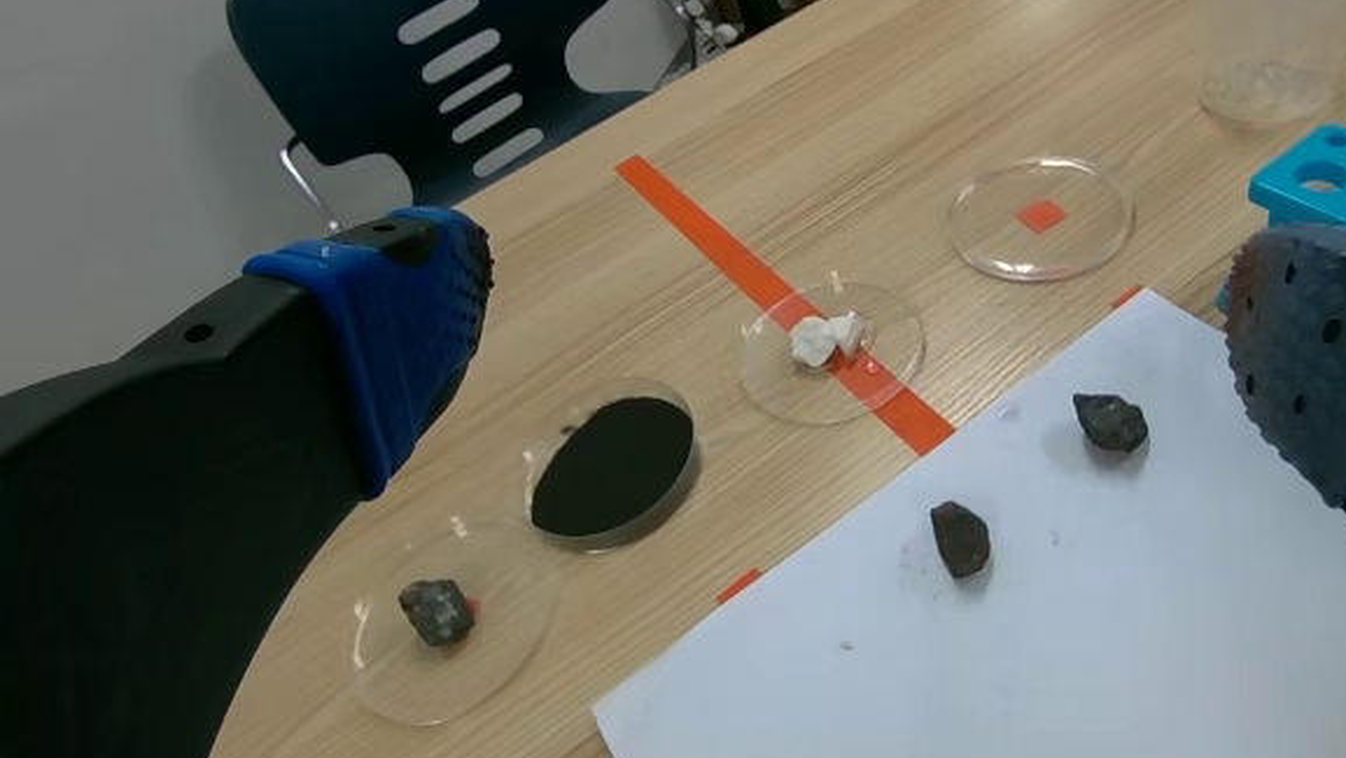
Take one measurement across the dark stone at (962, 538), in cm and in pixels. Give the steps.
Actual size ≈ 2.5 cm
Edges: (951, 503), (974, 571)
Size in pixels = √((974 - 951)² + (571 - 503)²) = 72 px
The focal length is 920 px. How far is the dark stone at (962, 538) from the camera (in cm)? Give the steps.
Depth = focal length × actual size / size in pixels = 920 × 2.5 / 72 = 31.9 cm
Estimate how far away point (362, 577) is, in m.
0.415
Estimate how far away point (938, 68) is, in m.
0.606
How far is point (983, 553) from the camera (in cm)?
33.6
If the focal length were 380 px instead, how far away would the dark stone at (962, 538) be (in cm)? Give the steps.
Depth = focal length × actual size / size in pixels = 380 × 2.5 / 72 = 13.2 cm
